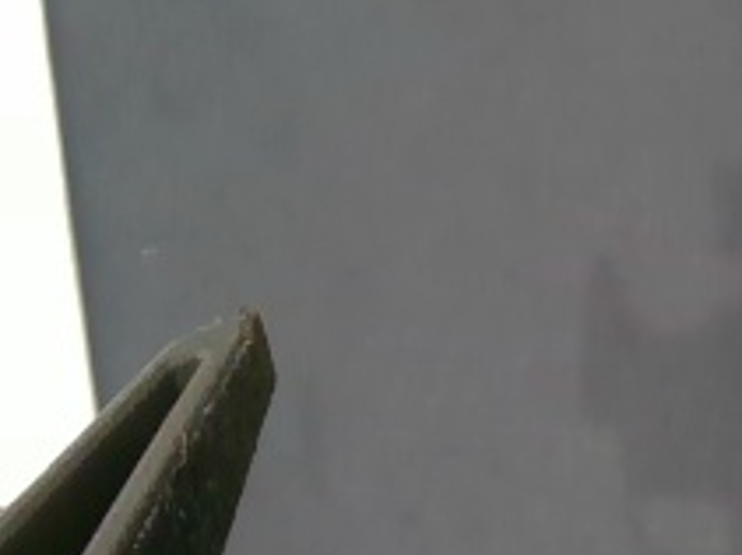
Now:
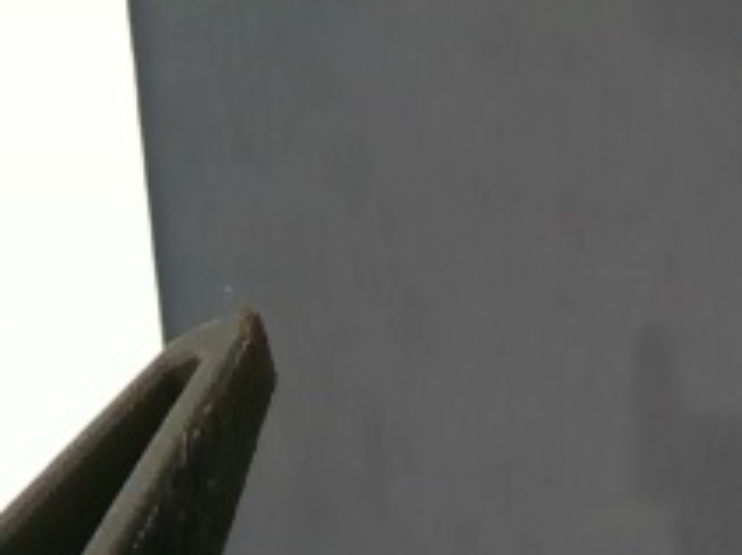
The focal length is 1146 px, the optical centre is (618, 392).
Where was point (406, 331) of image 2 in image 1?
[344, 301]
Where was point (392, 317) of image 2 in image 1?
[328, 286]
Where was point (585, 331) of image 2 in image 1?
[537, 308]
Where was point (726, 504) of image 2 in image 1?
[683, 493]
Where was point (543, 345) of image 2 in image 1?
[492, 322]
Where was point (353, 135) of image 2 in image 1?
[285, 85]
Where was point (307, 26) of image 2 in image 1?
out of view
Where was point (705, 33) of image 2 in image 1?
out of view
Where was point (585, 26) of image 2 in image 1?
out of view
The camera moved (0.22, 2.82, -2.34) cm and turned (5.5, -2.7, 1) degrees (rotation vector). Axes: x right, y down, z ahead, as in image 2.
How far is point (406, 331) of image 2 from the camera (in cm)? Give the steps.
Same point in image 1: (344, 301)
Lens distortion: small
Corrected for the turn = (344, 301) rotated by (-5.5, 2.7, -1) degrees = (401, 416)
Parallax in y = 416 - 331 = 85 px
Pixels from centre = 416 - 392 = 24 px
Depth = (focal length × move down - pixels from centre × move ahead) / parallax = (1146 × 2.82 - 24 × (-2.34)) / 85 = (3231.72 - (-56.16)) / 85 = 3287.88 / 85 = 38.7 cm
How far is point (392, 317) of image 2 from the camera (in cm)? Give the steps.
Same point in image 1: (328, 286)
Lens distortion: small
Corrected for the turn = (328, 286) rotated by (-5.5, 2.7, -1) degrees = (385, 401)
Parallax in y = 401 - 317 = 84 px
Pixels from centre = 401 - 392 = 9 px
Depth = (focal length × move down - pixels from centre × move ahead) / parallax = (1146 × 2.82 - 9 × (-2.34)) / 84 = (3231.72 - (-21.06)) / 84 = 3252.78 / 84 = 38.7 cm
